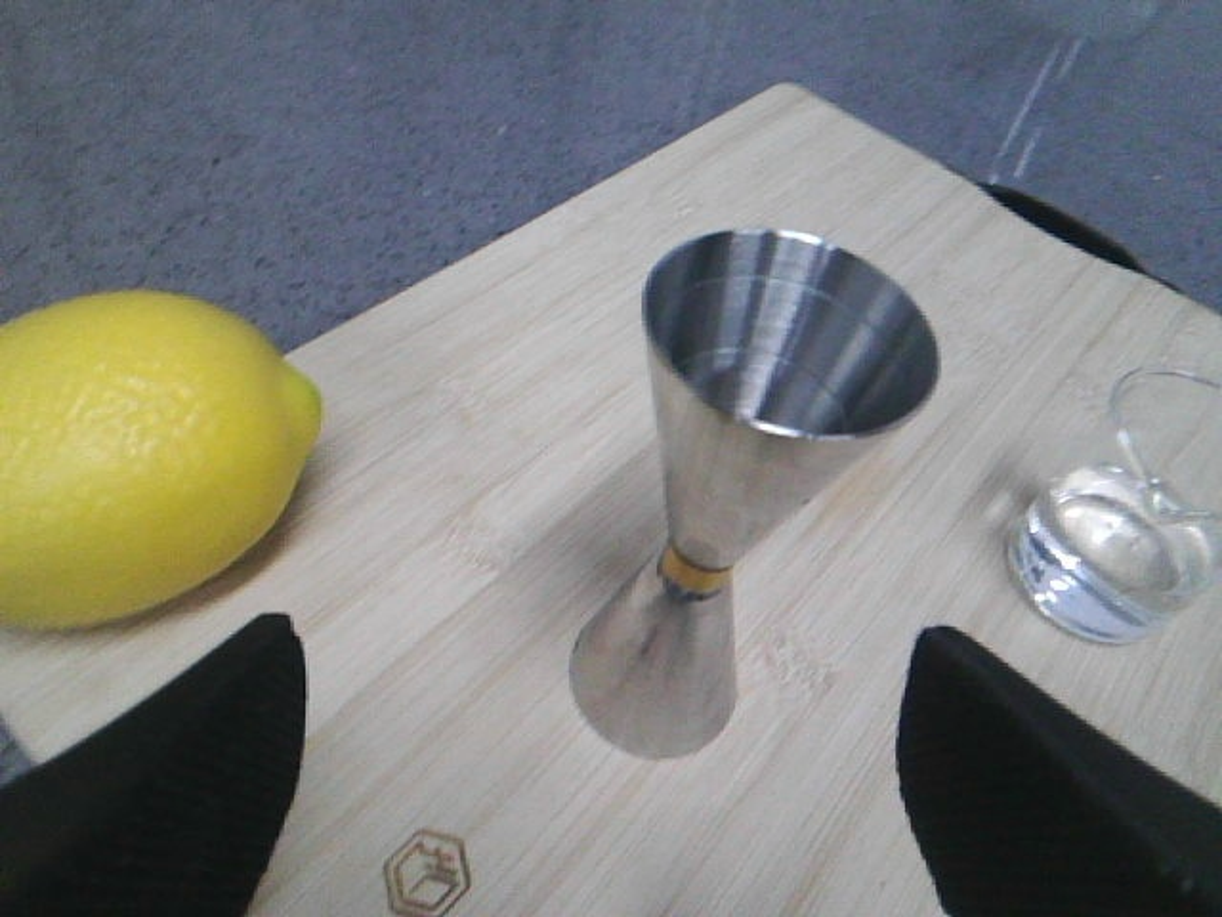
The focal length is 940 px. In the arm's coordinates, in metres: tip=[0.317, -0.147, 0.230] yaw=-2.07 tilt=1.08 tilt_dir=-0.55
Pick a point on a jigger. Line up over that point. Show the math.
Jigger: at (791, 354)
Going straight down, the gripper lands at: (544, 914)
Offset right in the picture ≈ 0.031 m
Offset up in the picture ≈ 0.064 m
Picture right, in the arm's axes = (cos(yaw), sin(yaw)) = (cos(-2.07), sin(-2.07)) = (-0.479, -0.878)
Picture up, in the arm's axes = (-sin(yaw), cos(yaw)) = (0.878, -0.479)
Move = offset right × picture right + offset up × picture up = 0.031 × (-0.479, -0.878) + 0.064 × (0.878, -0.479) = (0.041, -0.058) m
Goal = tip + move = (0.317, -0.147) + (0.041, -0.058) = (0.358, -0.205) m
Length of the move = √(0.041² + (-0.058)²) = 0.071 m
Lined up before the move (within 0.02 m)? 0.071 ≥ 0.02, so no
